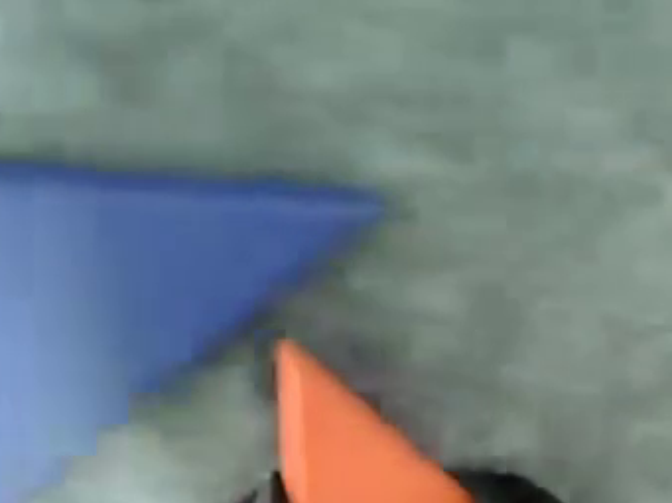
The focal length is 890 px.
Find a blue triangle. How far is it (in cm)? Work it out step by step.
Position in the image: (89, 285)
Opposite edges: (8, 161), (178, 371)
Apparent span = sqrt((178 - 8)^2 + (371 - 161)^2) = 270 px
Actual span ≈ 2.8 cm
Distance = focal length * actual span / apparent span = 890 * 2.8 / 270 = 9.2 cm
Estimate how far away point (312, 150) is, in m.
0.097
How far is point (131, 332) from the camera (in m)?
0.097
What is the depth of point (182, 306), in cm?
9.6
